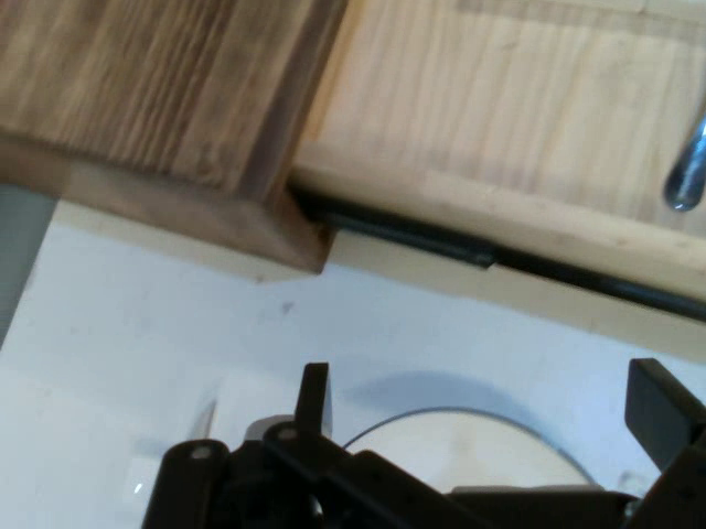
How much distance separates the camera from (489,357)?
40.1 cm

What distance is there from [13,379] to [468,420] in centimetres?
29.6

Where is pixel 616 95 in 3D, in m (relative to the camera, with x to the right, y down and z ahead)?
(0.160, -0.103, 0.412)

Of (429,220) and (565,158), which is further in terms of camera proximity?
(565,158)

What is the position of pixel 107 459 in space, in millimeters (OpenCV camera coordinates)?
(-153, 122, 418)

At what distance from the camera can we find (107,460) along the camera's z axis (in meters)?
0.418

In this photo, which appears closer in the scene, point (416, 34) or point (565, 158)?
point (565, 158)

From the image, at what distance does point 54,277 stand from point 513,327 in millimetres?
307

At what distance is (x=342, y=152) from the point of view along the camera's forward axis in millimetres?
311

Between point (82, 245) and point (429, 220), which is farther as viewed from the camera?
point (82, 245)

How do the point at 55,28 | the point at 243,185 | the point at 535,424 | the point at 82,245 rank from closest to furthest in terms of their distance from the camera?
the point at 243,185, the point at 55,28, the point at 535,424, the point at 82,245

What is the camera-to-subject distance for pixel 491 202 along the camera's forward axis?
0.292m

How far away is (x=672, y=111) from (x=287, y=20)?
237 millimetres

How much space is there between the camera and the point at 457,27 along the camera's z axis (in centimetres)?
44.1

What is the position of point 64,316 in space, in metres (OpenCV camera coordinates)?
(-0.194, 0.036, 0.450)

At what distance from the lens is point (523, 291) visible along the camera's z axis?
40.9cm

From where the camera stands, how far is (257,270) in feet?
1.441

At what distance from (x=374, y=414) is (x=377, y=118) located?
18.8 centimetres

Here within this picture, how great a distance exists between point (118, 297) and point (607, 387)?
1.027 ft

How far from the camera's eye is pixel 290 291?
432 millimetres

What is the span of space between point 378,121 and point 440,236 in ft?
0.431

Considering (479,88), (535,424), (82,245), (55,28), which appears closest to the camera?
(55,28)

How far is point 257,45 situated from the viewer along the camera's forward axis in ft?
1.079
